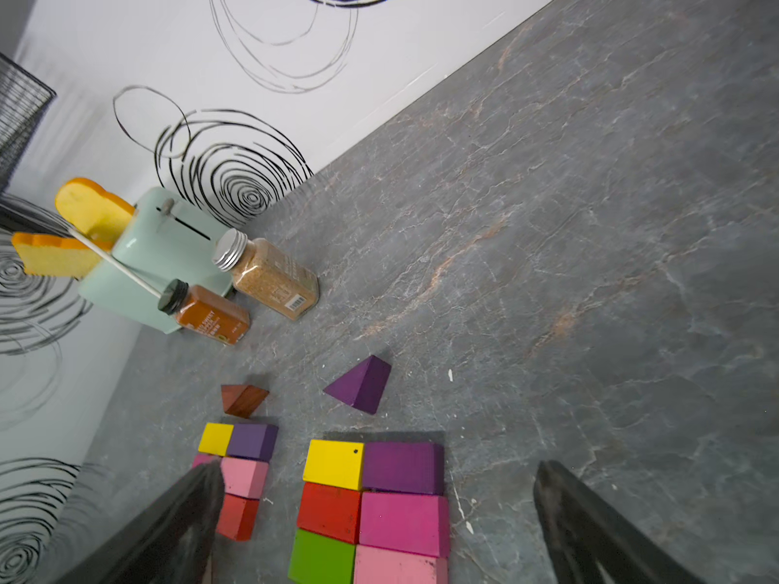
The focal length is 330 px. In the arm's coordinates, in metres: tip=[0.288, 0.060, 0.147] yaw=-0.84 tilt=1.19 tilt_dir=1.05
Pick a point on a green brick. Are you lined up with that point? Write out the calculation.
Green brick: at (322, 556)
Spot straight below the gripper: (531, 509)
Gap right in the image ≈ -0.145 m
Gap up in the image ≈ -0.023 m
Image right, in the arm's axes = (cos(yaw), sin(yaw)) = (cos(-0.84), sin(-0.84)) = (0.667, -0.745)
Image up, in the arm's axes = (-sin(yaw), cos(yaw)) = (0.745, 0.667)
Move = gap right × image right + gap up × image up = -0.145 × (0.667, -0.745) + (-0.023) × (0.745, 0.667) = (-0.114, 0.093) m
New position = tip + move = (0.288, 0.060) + (-0.114, 0.093) = (0.174, 0.153) m
Length of the move = √((-0.114)² + 0.093²) = 0.147 m
Lined up (within 0.02 m)? 0.147 ≥ 0.02, so no
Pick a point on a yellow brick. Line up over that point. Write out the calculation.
Yellow brick: at (335, 459)
Spot straight below the gripper: (531, 509)
Gap right in the image ≈ -0.139 m
Gap up in the image ≈ 0.035 m
Image right, in the arm's axes = (cos(yaw), sin(yaw)) = (cos(-0.84), sin(-0.84)) = (0.667, -0.745)
Image up, in the arm's axes = (-sin(yaw), cos(yaw)) = (0.745, 0.667)
Move = gap right × image right + gap up × image up = -0.139 × (0.667, -0.745) + 0.035 × (0.745, 0.667) = (-0.067, 0.127) m
New position = tip + move = (0.288, 0.060) + (-0.067, 0.127) = (0.221, 0.187) m
Length of the move = √((-0.067)² + 0.127²) = 0.144 m
Lined up already (within 0.02 m)? 0.144 ≥ 0.02, so no
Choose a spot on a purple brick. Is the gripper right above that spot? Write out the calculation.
Purple brick: at (403, 467)
Spot straight below the gripper: (531, 509)
Gap right in the image ≈ -0.075 m
Gap up in the image ≈ 0.024 m
Image right, in the arm's axes = (cos(yaw), sin(yaw)) = (cos(-0.84), sin(-0.84)) = (0.667, -0.745)
Image up, in the arm's axes = (-sin(yaw), cos(yaw)) = (0.745, 0.667)
Move = gap right × image right + gap up × image up = -0.075 × (0.667, -0.745) + 0.024 × (0.745, 0.667) = (-0.032, 0.072) m
New position = tip + move = (0.288, 0.060) + (-0.032, 0.072) = (0.256, 0.132) m
Length of the move = √((-0.032)² + 0.072²) = 0.079 m
Lined up (within 0.02 m)? 0.079 ≥ 0.02, so no
